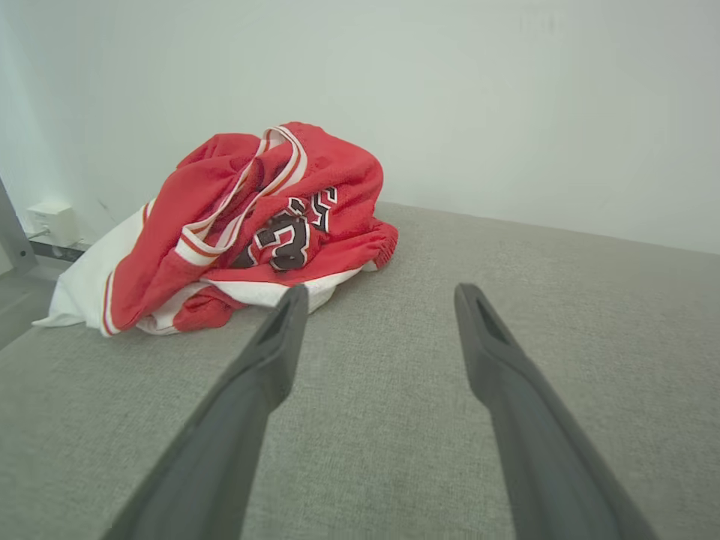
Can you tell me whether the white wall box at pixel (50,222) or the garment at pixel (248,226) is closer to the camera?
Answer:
The garment, it seems.
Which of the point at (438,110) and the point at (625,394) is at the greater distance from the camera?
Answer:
Probably the point at (438,110).
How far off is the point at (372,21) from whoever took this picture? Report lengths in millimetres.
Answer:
Depth: 558 millimeters.
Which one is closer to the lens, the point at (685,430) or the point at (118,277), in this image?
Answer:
Looks like the point at (685,430).
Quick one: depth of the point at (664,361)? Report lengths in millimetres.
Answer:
It's 242 millimeters away.
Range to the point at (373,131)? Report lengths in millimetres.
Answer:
Roughly 630 millimeters from the viewpoint.
